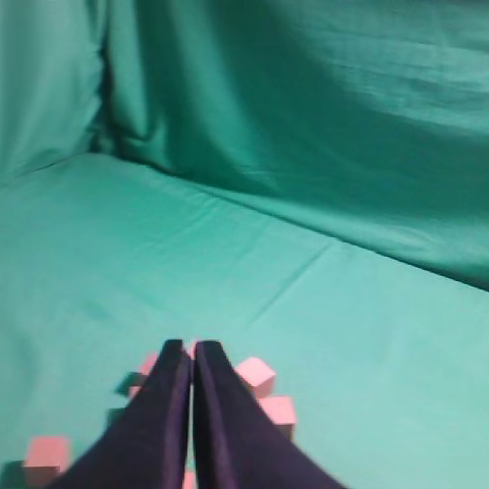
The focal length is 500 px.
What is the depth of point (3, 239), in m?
0.804
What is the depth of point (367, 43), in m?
0.677
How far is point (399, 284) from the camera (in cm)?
68.1
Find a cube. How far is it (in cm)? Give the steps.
Position in the image: (259, 377)
Endpoints: (243, 362), (272, 391)
Size in the image = sqrt((272 - 243)^2 + (391 - 362)^2) = 41 px
Physical size: about 4.1 cm
Distance from the camera = focal length * physical size / size in the image = 500 * 4.1 / 41 = 50.0 cm
